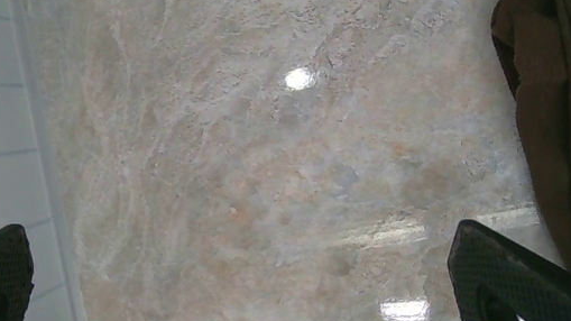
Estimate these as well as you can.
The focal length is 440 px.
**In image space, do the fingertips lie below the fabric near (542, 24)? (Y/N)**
Y.

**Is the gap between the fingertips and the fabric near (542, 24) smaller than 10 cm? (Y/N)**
N.

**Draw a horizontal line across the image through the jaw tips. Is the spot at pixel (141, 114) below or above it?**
Above.

